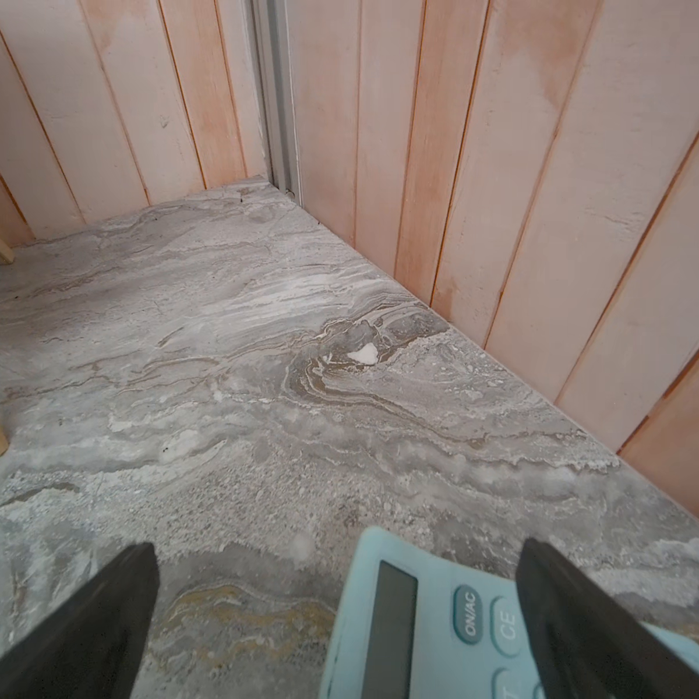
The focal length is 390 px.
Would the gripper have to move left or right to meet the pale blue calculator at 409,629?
right
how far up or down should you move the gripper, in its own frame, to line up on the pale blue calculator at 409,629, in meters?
0.057 down
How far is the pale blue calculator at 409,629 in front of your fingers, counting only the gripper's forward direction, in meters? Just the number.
0.019
